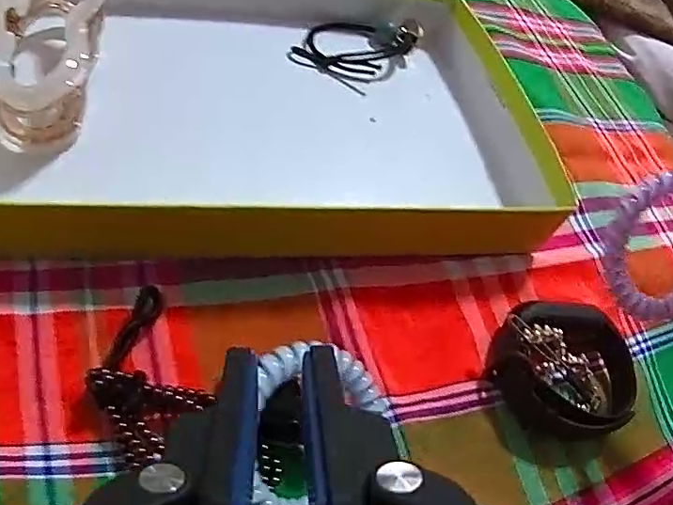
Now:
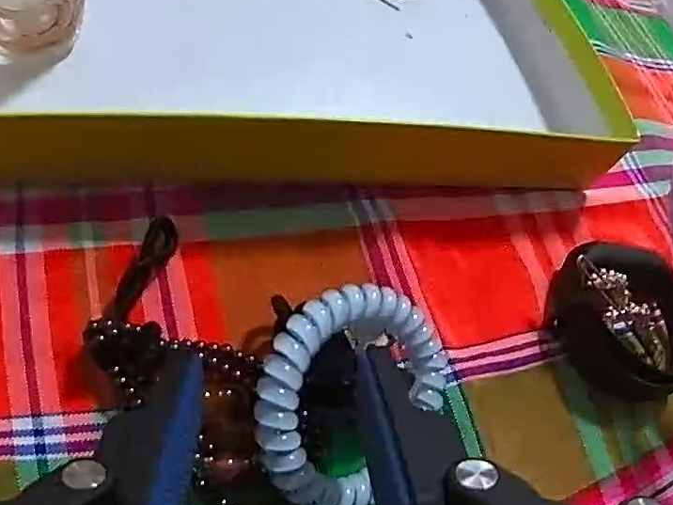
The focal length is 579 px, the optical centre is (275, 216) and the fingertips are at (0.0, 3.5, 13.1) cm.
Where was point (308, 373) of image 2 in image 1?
[264, 413]
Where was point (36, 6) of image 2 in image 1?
[45, 107]
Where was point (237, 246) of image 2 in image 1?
[212, 310]
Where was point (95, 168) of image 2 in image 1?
[95, 245]
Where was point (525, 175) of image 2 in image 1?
[469, 245]
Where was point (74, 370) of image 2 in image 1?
[78, 408]
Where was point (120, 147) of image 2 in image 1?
[116, 228]
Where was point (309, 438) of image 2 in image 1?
[266, 466]
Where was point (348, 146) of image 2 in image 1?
[309, 227]
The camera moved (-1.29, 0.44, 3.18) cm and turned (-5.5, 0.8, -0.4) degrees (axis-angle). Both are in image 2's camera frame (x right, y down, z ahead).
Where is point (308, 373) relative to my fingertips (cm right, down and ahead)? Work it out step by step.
Match in image 1: (264, 413)
Lens distortion: small
With the camera's turn undone = (264, 413) rotated by (5.5, -0.8, 0.4) degrees = (255, 353)
Shift in x = 255 - 308 = -53 px
Pixels from centre = 255 - 275 = -20 px
Depth = (focal length × move right - pixels from centre × move ahead) / shift = (579 × (-1.29) - (-20) × 3.18) / (-53) = (-746.91 - (-63.6)) / (-53) = -683.31 / (-53) = 12.9 cm
Right of the camera = (x - centre x) × depth / focal length = (308 - 275) × 12.9 / 579 = 0.7 cm
Down from the camera = (y - centre y) × depth / focal length = (373 - 216) × 12.9 / 579 = 3.5 cm
Offset = (right, down, depth) - fingertips = (0.7, 3.5, 12.9) - (0.0, 3.5, 13.1) = (0.7, 0.0, -0.2) cm
Between the fingers? yes
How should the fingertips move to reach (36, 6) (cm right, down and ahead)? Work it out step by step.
Match in image 1: (45, 107)
Lens distortion: too large to triangulate
Depth ≈ 14.5 cm
Right of the camera ≈ -6.7 cm
Down from the camera ≈ -5.9 cm
Offset = (right, down, depth) - fingertips = (-6.7, -5.9, 14.5) - (0.0, 3.5, 13.1) = (-6.7, -9.4, 1.4) cm
Between the fingers? no
